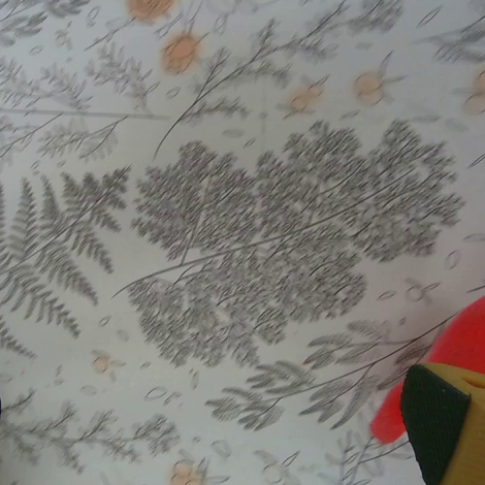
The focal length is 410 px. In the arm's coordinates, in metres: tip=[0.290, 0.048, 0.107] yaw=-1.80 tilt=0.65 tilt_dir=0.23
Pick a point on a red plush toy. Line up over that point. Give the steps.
Red plush toy: pixel (469, 345)
Spot straight below the gripper: (266, 334)
Error right in the image: about 0.069 m
Error up in the image: about 0.004 m
Image right, in the arm's axes = (cos(yaw), sin(yaw)) = (cos(-1.80), sin(-1.80)) = (-0.227, -0.974)
Image up, in the arm's axes = (-sin(yaw), cos(yaw)) = (0.974, -0.227)
Move = error right * image right + error up * image up = 0.069 * (-0.227, -0.974) + 0.004 * (0.974, -0.227) = (-0.012, -0.068) m
New position = tip + move = (0.290, 0.048) + (-0.012, -0.068) = (0.278, -0.020) m
Length of the move = sqrt((-0.012)^2 + (-0.068)^2) = 0.069 m
Lined up to begin with (within 0.02 m)? 0.069 >= 0.02, so no
